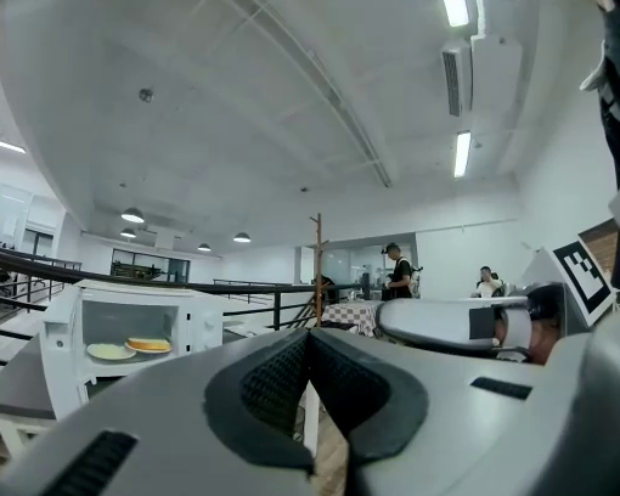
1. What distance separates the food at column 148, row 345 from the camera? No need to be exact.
Roughly 42 centimetres from the viewpoint.
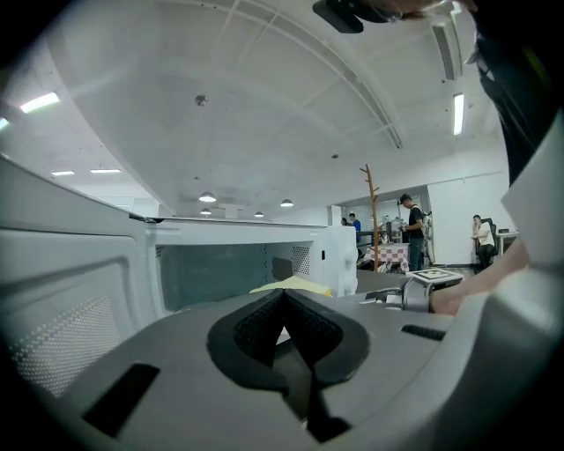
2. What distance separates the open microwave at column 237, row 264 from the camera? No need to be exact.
Roughly 42 centimetres from the viewpoint.
